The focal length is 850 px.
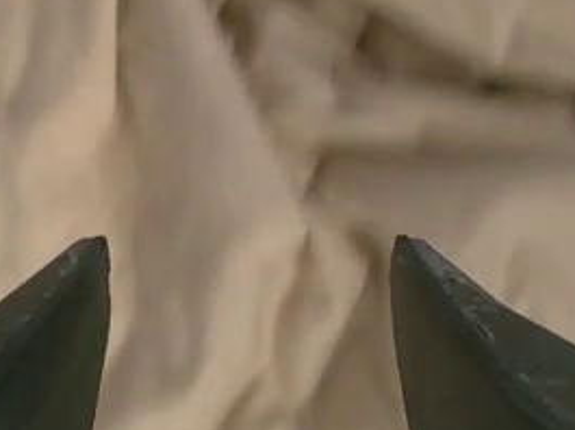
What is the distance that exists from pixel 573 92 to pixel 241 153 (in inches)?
5.03

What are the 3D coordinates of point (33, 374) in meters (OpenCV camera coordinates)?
(-0.030, 0.018, 0.098)

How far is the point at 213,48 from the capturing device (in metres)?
0.290

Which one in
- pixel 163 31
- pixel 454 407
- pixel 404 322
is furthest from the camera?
pixel 163 31

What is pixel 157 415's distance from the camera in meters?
0.308

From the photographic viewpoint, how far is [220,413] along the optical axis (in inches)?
12.49

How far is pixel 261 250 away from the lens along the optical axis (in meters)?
0.312

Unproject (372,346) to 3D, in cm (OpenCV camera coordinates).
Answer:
(3.3, 5.1, 33.5)

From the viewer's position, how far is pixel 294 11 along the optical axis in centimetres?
29.6

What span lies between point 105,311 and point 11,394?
0.172ft

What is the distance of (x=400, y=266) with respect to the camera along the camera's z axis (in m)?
0.139

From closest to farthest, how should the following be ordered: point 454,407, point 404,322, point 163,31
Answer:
point 454,407
point 404,322
point 163,31

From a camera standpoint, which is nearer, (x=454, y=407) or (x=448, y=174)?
(x=454, y=407)

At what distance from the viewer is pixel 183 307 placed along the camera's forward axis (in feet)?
0.998

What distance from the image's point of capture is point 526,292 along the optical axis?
305 mm

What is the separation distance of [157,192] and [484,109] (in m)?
0.121

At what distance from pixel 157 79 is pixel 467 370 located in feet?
0.688

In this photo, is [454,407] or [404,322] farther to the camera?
[404,322]

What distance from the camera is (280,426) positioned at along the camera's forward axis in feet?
1.077

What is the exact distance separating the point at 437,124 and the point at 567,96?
5.5cm

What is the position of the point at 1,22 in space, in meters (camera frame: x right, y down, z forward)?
(-0.093, -0.063, 0.262)

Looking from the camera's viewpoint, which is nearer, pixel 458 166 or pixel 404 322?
pixel 404 322

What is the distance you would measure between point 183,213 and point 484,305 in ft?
0.653
